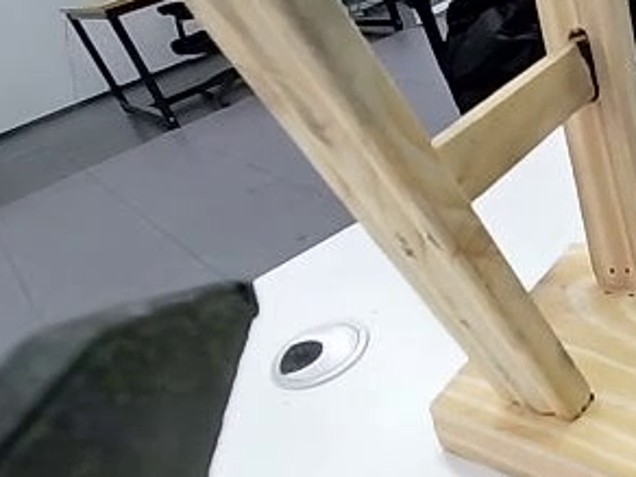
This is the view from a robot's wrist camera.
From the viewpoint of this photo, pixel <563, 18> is 0.249 m away.
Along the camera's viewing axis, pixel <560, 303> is 0.303 m out.
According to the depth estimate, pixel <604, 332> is 0.276 m from the camera.
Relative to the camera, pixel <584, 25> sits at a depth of 0.244 m.
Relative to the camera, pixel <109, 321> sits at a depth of 0.073 m.
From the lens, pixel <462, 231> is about 0.199 m away.
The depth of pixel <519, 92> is 0.230 m.
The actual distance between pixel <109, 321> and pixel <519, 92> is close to 0.192 m.
